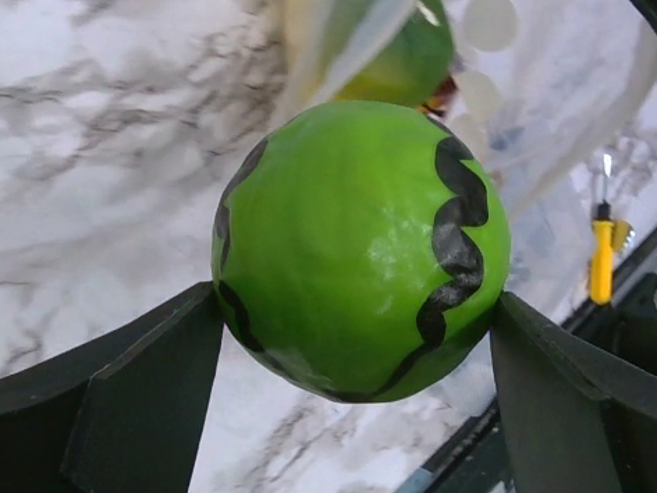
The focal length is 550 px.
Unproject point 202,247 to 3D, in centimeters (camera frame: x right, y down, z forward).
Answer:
(-7.1, 0.0, 31.9)

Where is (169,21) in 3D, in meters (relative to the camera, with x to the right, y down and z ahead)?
(-0.087, -0.124, 0.305)

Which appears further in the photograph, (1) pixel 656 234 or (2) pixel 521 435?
(1) pixel 656 234

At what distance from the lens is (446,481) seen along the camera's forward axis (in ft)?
1.412

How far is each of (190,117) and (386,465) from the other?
0.895 ft

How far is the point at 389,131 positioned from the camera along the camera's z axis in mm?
123

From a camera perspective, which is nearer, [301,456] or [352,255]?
[352,255]

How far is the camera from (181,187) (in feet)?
1.022

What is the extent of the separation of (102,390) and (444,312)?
0.068 meters

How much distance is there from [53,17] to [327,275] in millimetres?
242

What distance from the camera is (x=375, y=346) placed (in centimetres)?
11.7

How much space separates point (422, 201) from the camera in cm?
11.5

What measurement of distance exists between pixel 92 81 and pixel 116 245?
85mm

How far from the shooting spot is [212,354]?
144mm

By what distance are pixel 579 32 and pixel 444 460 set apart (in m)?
0.421

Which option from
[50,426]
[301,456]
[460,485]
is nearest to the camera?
[50,426]

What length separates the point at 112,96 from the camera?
29.1cm

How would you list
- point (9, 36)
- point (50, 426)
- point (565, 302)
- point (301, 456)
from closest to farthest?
point (50, 426), point (9, 36), point (301, 456), point (565, 302)

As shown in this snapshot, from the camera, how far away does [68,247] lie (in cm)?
28.2

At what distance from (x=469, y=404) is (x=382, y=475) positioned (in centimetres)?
9.7

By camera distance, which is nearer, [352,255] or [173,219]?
[352,255]

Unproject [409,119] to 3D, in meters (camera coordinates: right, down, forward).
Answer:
(0.020, -0.031, 0.130)

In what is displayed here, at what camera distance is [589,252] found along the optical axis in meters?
0.529
